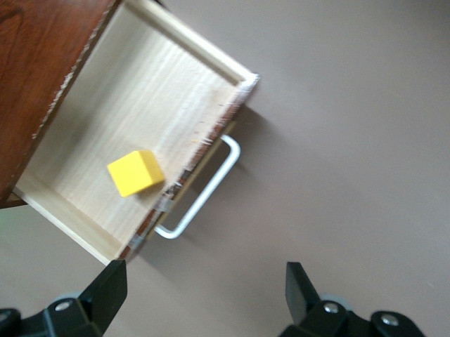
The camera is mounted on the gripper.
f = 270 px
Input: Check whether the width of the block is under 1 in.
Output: no
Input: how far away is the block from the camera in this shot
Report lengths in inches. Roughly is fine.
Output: 14 in
